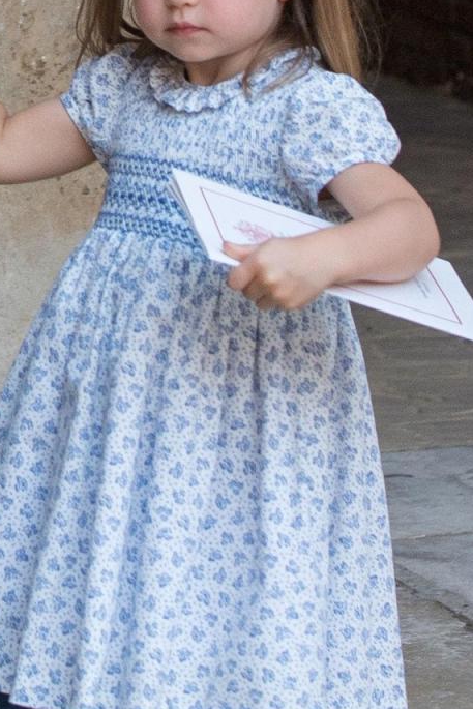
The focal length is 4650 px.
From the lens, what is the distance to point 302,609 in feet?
13.3

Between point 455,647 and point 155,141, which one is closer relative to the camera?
point 155,141

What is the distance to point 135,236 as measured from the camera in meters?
4.21

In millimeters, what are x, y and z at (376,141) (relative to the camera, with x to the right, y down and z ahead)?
(123, -187, 4093)

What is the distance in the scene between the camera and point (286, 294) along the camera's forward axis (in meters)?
3.73

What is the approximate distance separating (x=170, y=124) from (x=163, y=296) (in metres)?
0.22

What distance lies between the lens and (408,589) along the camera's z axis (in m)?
6.94

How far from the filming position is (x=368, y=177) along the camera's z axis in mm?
4044

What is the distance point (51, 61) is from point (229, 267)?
3.87 m

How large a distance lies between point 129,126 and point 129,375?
34 cm

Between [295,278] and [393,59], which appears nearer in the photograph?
[295,278]

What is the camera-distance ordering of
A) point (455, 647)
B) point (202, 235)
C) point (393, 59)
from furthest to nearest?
point (393, 59) → point (455, 647) → point (202, 235)

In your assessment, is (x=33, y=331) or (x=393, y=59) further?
(x=393, y=59)

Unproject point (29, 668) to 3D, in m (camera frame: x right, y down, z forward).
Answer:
(-0.18, 0.28, 4.11)

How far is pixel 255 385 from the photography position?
4115 mm

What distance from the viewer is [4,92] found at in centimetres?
781

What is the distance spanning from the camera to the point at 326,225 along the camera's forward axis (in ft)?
13.1

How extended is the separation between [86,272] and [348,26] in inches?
13.9

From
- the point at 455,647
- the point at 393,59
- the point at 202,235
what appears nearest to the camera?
the point at 202,235

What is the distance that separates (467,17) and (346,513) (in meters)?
10.8

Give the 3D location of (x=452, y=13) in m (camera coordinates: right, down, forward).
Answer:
(0.70, -1.11, 15.13)

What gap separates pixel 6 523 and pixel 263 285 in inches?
22.9

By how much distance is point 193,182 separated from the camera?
3865mm
